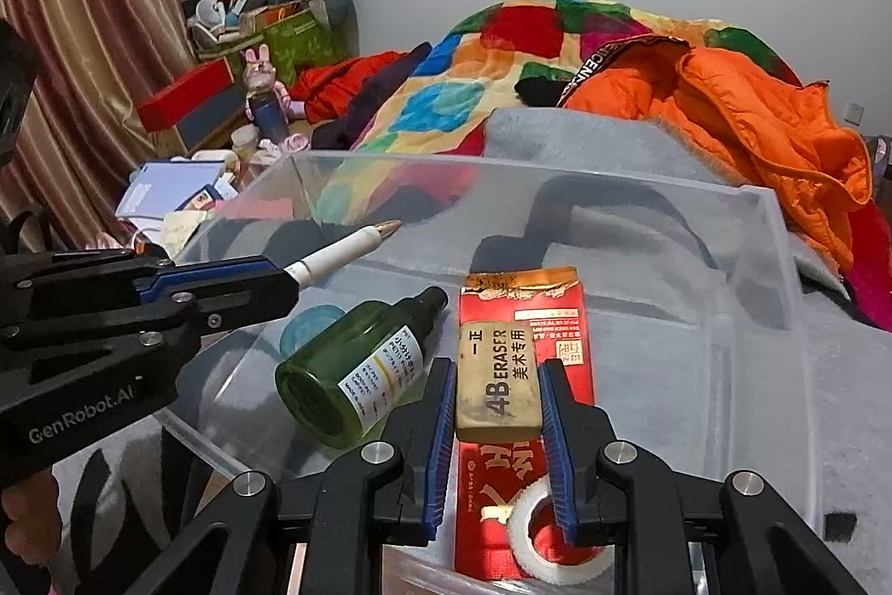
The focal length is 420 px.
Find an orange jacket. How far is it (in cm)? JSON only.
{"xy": [774, 122], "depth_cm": 33.5}
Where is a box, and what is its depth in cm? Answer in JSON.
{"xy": [766, 252], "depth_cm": 13.5}
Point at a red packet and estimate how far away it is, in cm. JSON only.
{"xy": [524, 308], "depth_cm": 17.9}
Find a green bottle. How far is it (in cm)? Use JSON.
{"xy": [357, 362], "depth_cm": 14.5}
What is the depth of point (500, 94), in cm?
61.3
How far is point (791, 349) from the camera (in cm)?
9.9
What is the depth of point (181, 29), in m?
1.298
